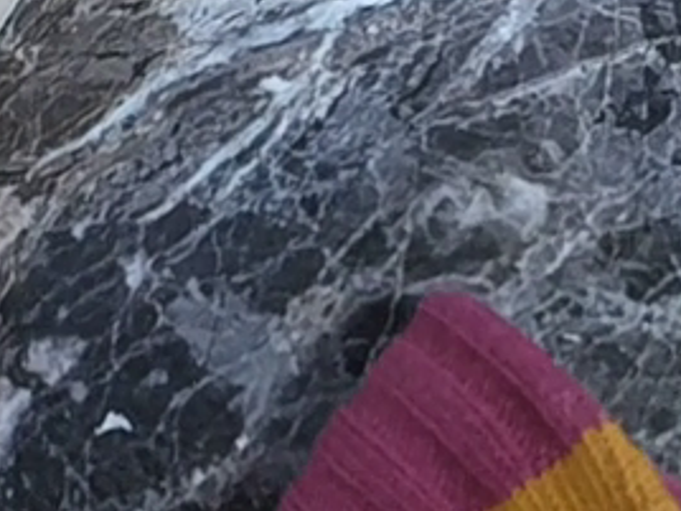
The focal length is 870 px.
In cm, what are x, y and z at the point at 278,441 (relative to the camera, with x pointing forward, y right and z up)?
(12.9, -1.0, -2.8)

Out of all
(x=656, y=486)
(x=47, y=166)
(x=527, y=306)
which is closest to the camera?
(x=656, y=486)

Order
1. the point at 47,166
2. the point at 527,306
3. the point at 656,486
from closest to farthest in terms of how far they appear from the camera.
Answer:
the point at 656,486 < the point at 527,306 < the point at 47,166

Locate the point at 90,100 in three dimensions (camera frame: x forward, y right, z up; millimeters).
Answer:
(155, -46, 29)

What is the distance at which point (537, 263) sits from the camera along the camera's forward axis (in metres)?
0.133

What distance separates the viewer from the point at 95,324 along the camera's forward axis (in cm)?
14.0

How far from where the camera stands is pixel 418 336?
119mm

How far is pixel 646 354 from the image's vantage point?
126 millimetres

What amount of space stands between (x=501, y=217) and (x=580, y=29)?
0.039m

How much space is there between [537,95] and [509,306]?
3.8cm

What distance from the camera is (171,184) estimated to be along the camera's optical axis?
146mm

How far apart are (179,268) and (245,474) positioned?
0.035m

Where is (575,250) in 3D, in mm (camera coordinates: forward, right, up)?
(133, 37, 1)

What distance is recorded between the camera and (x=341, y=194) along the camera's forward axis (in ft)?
0.464

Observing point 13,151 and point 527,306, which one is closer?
point 527,306

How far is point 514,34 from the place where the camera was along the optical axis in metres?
0.148

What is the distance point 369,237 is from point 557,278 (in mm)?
30

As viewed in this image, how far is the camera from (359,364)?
13.1 cm

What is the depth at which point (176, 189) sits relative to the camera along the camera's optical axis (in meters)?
0.146

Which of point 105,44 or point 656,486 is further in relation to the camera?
point 105,44

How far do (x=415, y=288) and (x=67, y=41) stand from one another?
84mm

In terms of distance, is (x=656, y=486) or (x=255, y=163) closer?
(x=656, y=486)

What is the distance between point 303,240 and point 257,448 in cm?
3.4
